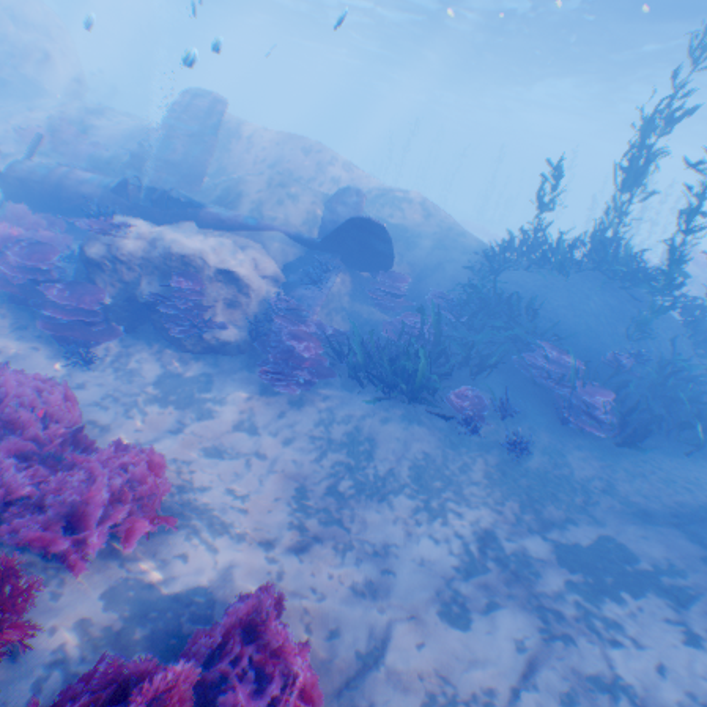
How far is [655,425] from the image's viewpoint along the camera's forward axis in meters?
9.92

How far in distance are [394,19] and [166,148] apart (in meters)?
26.6

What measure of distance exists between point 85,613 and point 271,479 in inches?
147

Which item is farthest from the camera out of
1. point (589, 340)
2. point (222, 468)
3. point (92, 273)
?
point (589, 340)

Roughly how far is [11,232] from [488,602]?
39.4 ft

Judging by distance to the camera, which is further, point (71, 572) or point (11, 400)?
point (11, 400)

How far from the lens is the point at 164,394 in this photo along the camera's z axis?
9.74m

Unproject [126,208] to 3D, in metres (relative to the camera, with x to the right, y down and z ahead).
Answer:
(-5.85, -3.80, 13.05)

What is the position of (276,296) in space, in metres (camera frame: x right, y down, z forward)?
(-1.74, -1.34, 11.53)

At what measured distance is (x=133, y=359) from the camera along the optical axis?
33.5 feet

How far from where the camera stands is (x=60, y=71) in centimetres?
2610

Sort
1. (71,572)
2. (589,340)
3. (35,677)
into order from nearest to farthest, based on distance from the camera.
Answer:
(35,677) → (71,572) → (589,340)

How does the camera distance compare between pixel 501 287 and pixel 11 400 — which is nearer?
pixel 11 400

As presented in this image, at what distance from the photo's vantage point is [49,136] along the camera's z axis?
1925 cm

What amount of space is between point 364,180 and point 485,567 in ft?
47.5

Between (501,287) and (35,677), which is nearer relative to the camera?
(35,677)

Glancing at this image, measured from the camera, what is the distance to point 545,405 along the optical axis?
10413mm

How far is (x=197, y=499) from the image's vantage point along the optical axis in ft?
23.8

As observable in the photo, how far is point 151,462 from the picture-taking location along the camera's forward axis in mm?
6826

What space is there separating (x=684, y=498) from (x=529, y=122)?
6469 centimetres

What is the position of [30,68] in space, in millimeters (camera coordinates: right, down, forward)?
(-16234, -14439, 24958)

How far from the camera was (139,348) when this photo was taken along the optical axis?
1052cm

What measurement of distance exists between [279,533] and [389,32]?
41.6 m
